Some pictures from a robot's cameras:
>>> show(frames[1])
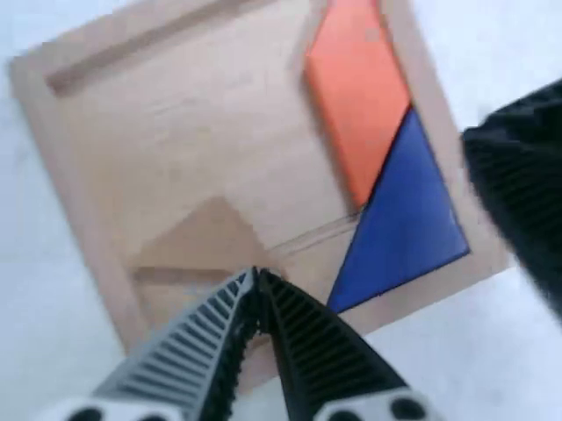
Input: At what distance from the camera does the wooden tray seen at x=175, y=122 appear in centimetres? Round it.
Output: roughly 13 centimeters
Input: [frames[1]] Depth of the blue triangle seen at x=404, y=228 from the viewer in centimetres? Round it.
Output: roughly 13 centimeters
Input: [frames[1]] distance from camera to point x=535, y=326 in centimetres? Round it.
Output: roughly 13 centimeters
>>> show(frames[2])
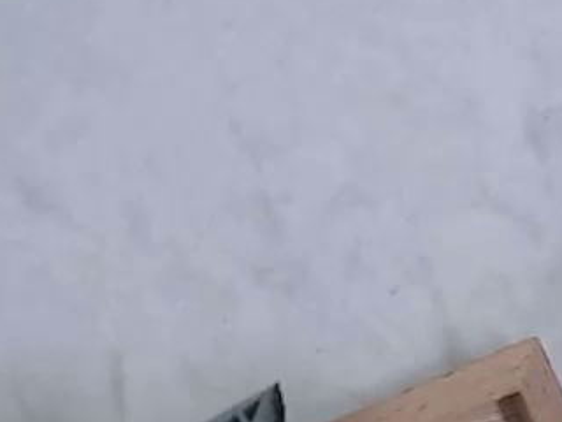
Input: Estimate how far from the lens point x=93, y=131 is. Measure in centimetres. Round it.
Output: roughly 19 centimeters
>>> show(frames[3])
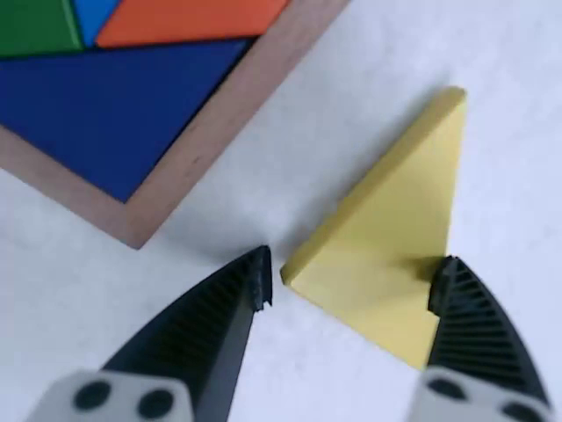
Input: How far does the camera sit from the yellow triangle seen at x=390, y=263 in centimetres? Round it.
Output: roughly 12 centimeters
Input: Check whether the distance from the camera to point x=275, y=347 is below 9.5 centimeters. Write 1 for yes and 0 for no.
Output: 0
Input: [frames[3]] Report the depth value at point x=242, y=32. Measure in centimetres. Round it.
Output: roughly 9 centimeters
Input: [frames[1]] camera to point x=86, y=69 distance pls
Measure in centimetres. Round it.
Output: roughly 13 centimeters
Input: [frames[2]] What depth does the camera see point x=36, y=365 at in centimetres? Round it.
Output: roughly 18 centimeters
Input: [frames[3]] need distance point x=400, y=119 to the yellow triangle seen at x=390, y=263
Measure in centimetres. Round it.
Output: roughly 4 centimeters
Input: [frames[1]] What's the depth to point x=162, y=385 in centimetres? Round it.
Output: roughly 8 centimeters
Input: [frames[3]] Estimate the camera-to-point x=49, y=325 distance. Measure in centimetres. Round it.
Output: roughly 12 centimeters
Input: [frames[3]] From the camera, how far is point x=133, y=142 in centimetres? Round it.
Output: roughly 9 centimeters
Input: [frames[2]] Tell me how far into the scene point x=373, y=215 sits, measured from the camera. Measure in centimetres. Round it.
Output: roughly 19 centimeters
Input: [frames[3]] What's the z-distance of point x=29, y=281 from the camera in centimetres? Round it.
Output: roughly 11 centimeters
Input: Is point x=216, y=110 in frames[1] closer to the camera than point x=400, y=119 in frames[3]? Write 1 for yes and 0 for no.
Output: 0
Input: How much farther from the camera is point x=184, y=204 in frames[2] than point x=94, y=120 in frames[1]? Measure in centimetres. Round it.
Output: 6 centimeters
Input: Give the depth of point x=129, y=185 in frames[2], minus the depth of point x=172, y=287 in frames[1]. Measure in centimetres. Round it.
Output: 6 centimeters
